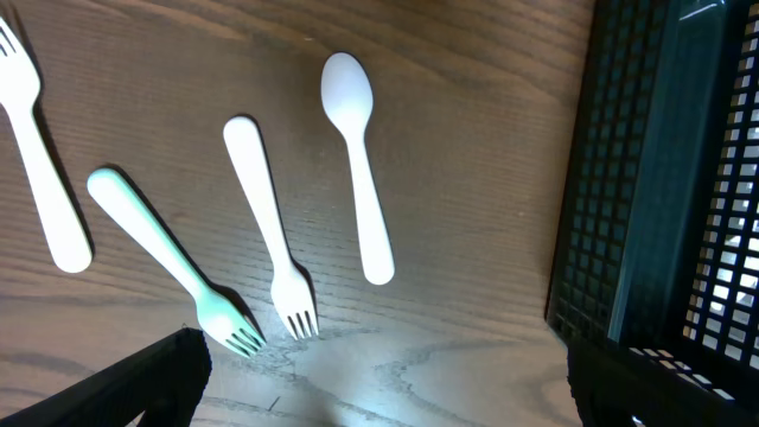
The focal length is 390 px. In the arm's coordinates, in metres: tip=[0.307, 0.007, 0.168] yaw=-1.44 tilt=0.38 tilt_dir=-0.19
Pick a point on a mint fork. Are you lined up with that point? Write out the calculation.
Mint fork: at (166, 261)
Where the gripper would land: (348, 238)
Offset right in the image ≈ -0.124 m
Offset up in the image ≈ -0.016 m
Image right, in the arm's axes = (cos(yaw), sin(yaw)) = (cos(-1.44), sin(-1.44)) = (0.130, -0.991)
Image up, in the arm's axes = (-sin(yaw), cos(yaw)) = (0.991, 0.130)
Move = offset right × image right + offset up × image up = -0.124 × (0.130, -0.991) + (-0.016) × (0.991, 0.130) = (-0.032, 0.121) m
New position = tip + move = (0.307, 0.007) + (-0.032, 0.121) = (0.275, 0.128) m
Length of the move = √((-0.032)² + 0.121²) = 0.125 m
Lined up (within 0.02 m)? 0.125 ≥ 0.02, so no
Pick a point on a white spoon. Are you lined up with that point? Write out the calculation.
White spoon: at (359, 178)
Where the gripper would land: (348, 238)
Offset right in the image ≈ 0.008 m
Offset up in the image ≈ 0.042 m
Image right, in the arm's axes = (cos(yaw), sin(yaw)) = (cos(-1.44), sin(-1.44)) = (0.130, -0.991)
Image up, in the arm's axes = (-sin(yaw), cos(yaw)) = (0.991, 0.130)
Move = offset right × image right + offset up × image up = 0.008 × (0.130, -0.991) + 0.042 × (0.991, 0.130) = (0.043, -0.002) m
New position = tip + move = (0.307, 0.007) + (0.043, -0.002) = (0.350, 0.005) m
Length of the move = √(0.043² + (-0.002)²) = 0.043 m
Lined up (within 0.02 m)? 0.043 ≥ 0.02, so no
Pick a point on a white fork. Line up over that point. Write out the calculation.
White fork: at (272, 225)
Where the gripper would land: (348, 238)
Offset right in the image ≈ -0.053 m
Offset up in the image ≈ 0.009 m
Image right, in the arm's axes = (cos(yaw), sin(yaw)) = (cos(-1.44), sin(-1.44)) = (0.130, -0.991)
Image up, in the arm's axes = (-sin(yaw), cos(yaw)) = (0.991, 0.130)
Move = offset right × image right + offset up × image up = -0.053 × (0.130, -0.991) + 0.009 × (0.991, 0.130) = (0.002, 0.054) m
New position = tip + move = (0.307, 0.007) + (0.002, 0.054) = (0.309, 0.061) m
Length of the move = √(0.002² + 0.054²) = 0.054 m
Lined up before moving (within 0.02 m)? 0.054 ≥ 0.02, so no
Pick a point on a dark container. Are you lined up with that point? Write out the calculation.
Dark container: at (664, 178)
Where the gripper would land: (348, 238)
Offset right in the image ≈ 0.239 m
Offset up in the image ≈ 0.045 m
Image right, in the arm's axes = (cos(yaw), sin(yaw)) = (cos(-1.44), sin(-1.44)) = (0.130, -0.991)
Image up, in the arm's axes = (-sin(yaw), cos(yaw)) = (0.991, 0.130)
Move = offset right × image right + offset up × image up = 0.239 × (0.130, -0.991) + 0.045 × (0.991, 0.130) = (0.076, -0.231) m
New position = tip + move = (0.307, 0.007) + (0.076, -0.231) = (0.383, -0.224) m
Length of the move = √(0.076² + (-0.231)²) = 0.243 m
Lined up (within 0.02 m)? 0.243 ≥ 0.02, so no
